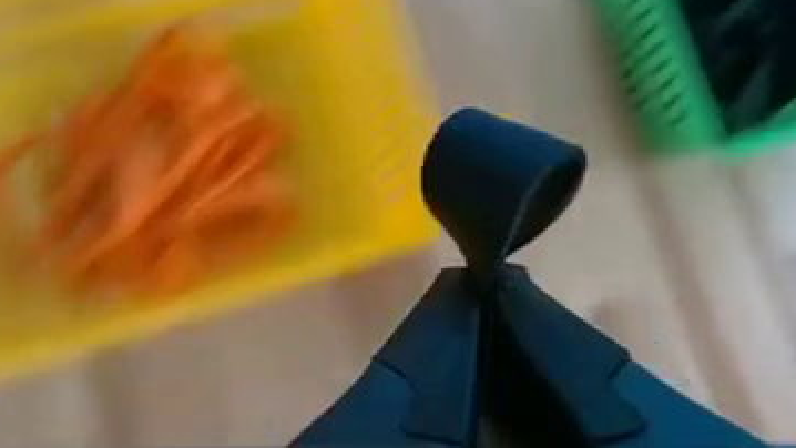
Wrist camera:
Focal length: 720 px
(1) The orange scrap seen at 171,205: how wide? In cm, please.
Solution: 8.8 cm
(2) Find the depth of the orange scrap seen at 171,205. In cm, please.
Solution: 22.9 cm
